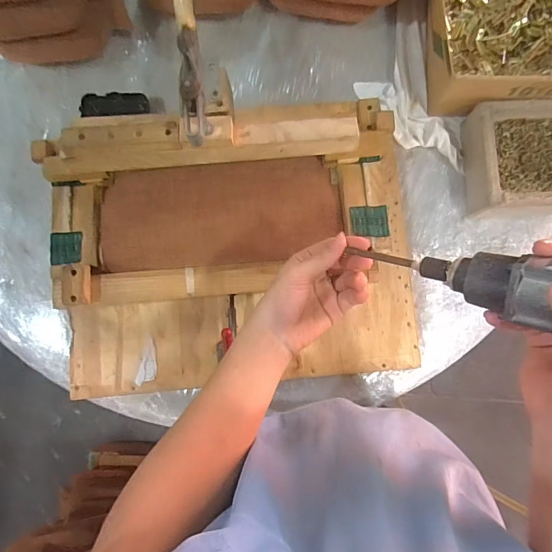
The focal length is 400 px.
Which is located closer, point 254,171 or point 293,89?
point 254,171

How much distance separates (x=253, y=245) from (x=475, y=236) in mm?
366

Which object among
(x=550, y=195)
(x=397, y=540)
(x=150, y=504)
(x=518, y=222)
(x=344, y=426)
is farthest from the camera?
(x=518, y=222)

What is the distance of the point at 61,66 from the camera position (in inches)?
27.54

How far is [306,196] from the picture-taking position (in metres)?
0.590

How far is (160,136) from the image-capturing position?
0.530 metres

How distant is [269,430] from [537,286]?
0.312m

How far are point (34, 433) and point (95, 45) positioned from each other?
1342 millimetres

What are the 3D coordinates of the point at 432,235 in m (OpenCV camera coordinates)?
(0.258, -0.067, 0.641)

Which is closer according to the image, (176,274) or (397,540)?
(397,540)

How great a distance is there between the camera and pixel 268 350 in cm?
40.4

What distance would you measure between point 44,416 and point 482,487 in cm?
148.4

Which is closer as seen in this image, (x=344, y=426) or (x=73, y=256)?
(x=344, y=426)

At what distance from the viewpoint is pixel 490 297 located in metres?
0.282

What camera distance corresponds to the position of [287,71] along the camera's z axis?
0.673 metres

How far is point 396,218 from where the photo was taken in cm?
63.5

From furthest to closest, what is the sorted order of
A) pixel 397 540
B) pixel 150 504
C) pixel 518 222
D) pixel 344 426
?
1. pixel 518 222
2. pixel 344 426
3. pixel 150 504
4. pixel 397 540

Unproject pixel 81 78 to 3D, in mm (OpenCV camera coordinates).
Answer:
(-333, -342, 698)

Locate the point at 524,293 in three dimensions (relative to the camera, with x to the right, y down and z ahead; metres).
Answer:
(0.170, 0.012, 0.264)

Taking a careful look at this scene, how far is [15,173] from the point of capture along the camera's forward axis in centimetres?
67.8

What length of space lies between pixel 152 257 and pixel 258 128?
0.792 feet

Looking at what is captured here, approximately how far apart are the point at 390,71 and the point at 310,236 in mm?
344

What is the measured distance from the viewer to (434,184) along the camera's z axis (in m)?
0.650
